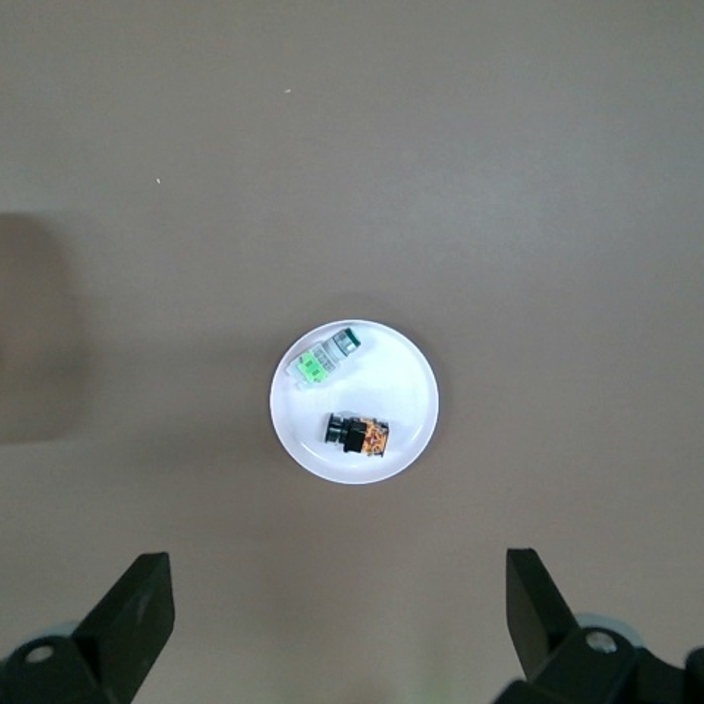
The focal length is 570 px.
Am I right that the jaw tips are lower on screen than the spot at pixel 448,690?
No.
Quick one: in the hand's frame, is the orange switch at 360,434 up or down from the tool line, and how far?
The gripper should go 3 in down.
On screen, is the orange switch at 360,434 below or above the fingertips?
The orange switch at 360,434 appears above the fingertips in the picture.
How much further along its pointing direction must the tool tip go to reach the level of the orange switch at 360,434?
About 17 in along the axis.
